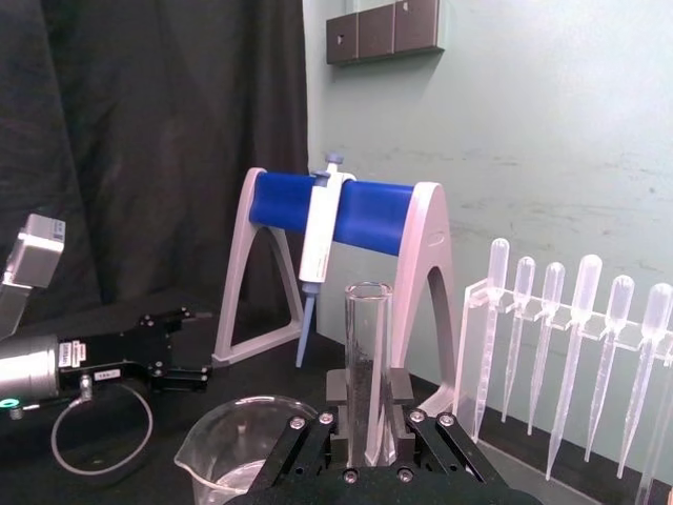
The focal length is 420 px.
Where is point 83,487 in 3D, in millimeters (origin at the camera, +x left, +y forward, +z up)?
(238, 387, -221)

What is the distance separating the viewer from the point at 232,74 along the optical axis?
84.1 cm

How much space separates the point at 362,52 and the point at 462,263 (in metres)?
0.459

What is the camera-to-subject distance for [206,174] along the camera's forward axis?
85.6 centimetres

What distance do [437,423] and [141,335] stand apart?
1.205 feet

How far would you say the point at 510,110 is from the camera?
2.251 ft

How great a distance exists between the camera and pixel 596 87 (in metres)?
0.602

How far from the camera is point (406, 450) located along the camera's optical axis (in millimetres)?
136

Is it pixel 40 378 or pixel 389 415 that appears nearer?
pixel 389 415

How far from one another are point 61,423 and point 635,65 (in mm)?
862

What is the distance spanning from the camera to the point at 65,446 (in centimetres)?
43.5

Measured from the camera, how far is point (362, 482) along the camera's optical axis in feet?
0.325

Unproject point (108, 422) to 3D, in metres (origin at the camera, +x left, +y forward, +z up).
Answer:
(0.259, 0.469, -0.193)

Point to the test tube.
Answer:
(368, 327)

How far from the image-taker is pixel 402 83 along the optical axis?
80.5 cm

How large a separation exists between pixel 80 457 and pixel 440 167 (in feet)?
2.296

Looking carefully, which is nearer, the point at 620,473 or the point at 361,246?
the point at 620,473

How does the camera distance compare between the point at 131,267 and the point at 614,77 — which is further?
the point at 131,267
